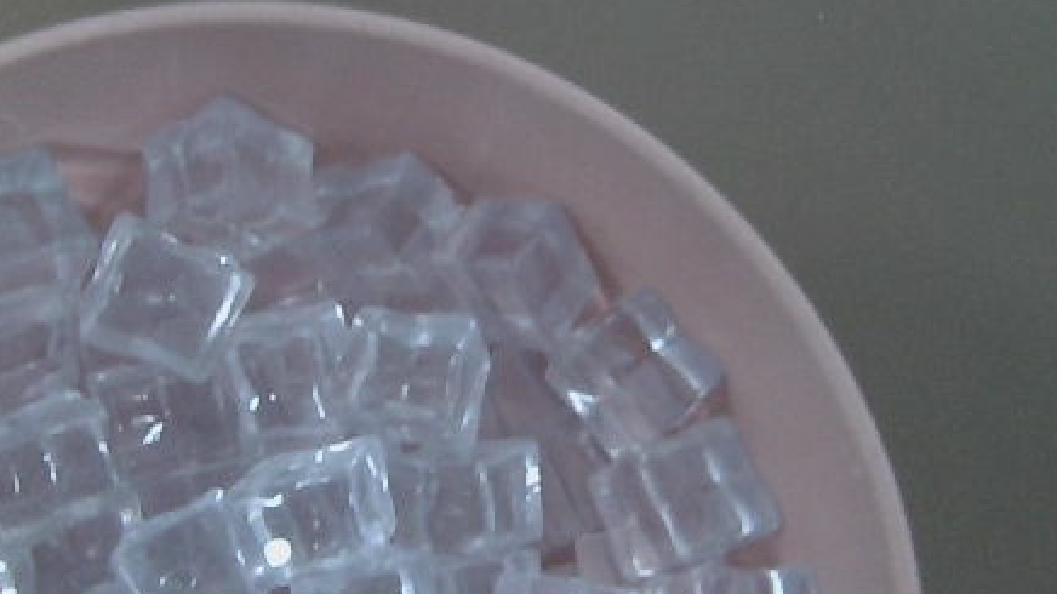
Operator: Report the depth value at the ice near (x=682, y=498). I need it in inches. Return JSON.
Robot: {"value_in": 9.1}
Operator: Any idea how wide the ice near (x=682, y=498) is, in inches? Return JSON.
Robot: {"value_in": 1.3}
